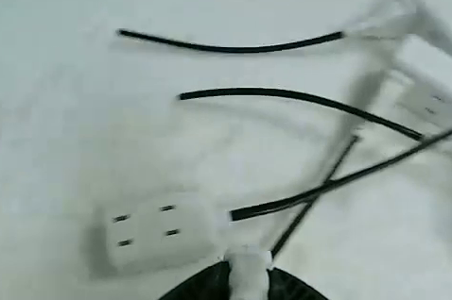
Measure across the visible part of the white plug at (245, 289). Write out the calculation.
Physical size ≈ 1.2 cm
Edge pixels: (230, 289), (269, 289)
Size in the image = 269 - 230 = 39 px
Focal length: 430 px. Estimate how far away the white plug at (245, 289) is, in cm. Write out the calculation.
Depth = focal length · physical size / size in the image = 430 · 1.2 / 39 = 13.2 cm
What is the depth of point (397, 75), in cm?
20.7
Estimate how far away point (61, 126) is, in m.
0.232
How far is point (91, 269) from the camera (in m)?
0.203
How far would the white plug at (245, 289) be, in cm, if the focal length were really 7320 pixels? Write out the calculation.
Depth = focal length · physical size / size in the image = 7320 · 1.2 / 39 = 225.2 cm
